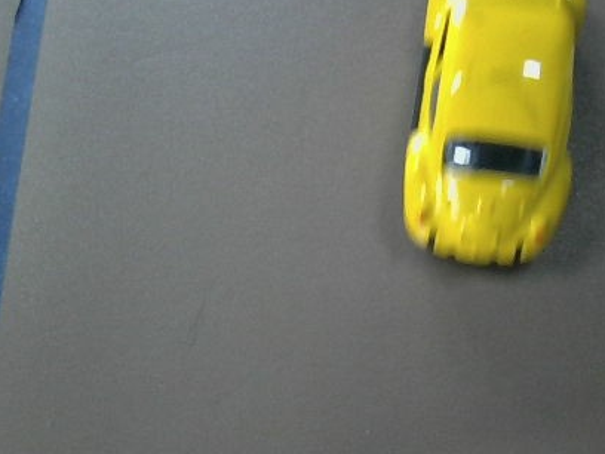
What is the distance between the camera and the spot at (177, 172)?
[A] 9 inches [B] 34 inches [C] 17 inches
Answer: A
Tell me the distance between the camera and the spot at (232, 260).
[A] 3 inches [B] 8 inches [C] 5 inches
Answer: B
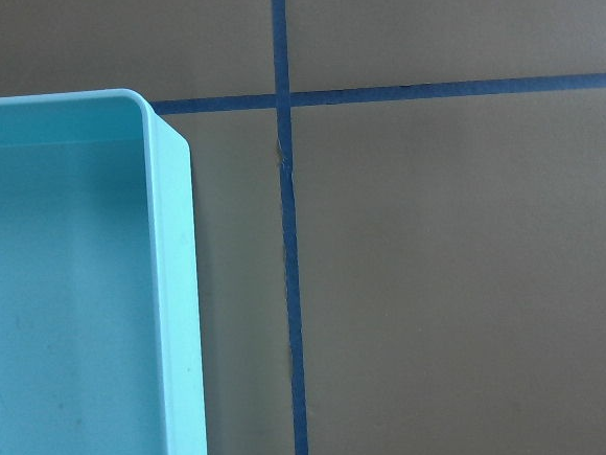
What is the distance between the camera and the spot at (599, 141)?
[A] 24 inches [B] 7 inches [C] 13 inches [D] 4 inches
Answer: C
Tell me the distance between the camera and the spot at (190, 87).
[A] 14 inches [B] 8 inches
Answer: A
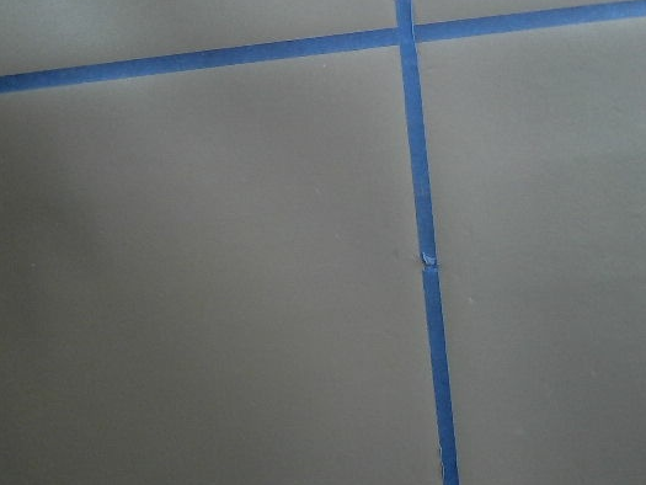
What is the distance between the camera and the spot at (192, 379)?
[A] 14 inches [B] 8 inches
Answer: A
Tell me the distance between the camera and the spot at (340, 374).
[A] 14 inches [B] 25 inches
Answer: A
